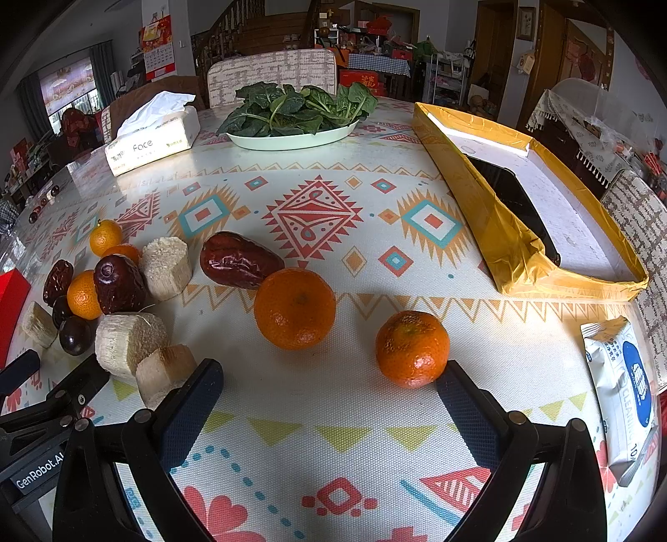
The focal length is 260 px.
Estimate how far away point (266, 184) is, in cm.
21.3
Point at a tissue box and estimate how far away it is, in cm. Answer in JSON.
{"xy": [174, 132], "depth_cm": 25.4}
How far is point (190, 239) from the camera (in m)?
0.17
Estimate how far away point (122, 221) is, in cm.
19.5
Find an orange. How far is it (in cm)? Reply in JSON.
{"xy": [295, 303], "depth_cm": 10.4}
